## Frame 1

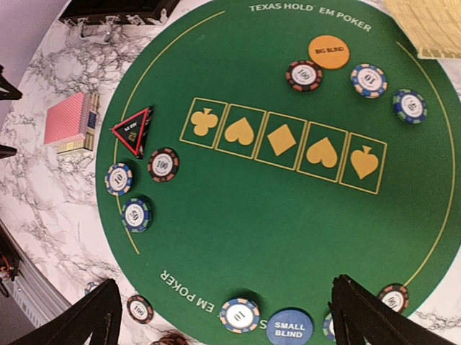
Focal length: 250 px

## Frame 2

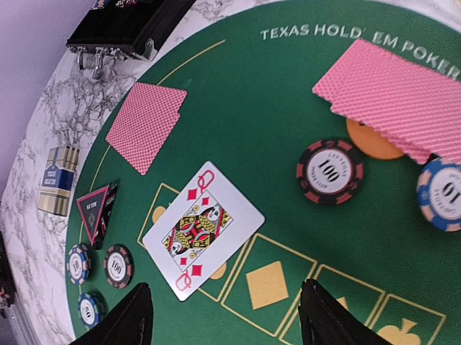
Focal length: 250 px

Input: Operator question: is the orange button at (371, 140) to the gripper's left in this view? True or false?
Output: false
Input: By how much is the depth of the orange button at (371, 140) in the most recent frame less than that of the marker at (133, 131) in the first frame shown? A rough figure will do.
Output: 163 mm
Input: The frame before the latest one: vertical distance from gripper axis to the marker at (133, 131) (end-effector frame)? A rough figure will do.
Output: up: 4 mm
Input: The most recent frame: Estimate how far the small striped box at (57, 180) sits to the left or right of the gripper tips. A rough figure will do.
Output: left: 209 mm
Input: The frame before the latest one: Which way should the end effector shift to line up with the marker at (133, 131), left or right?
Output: left
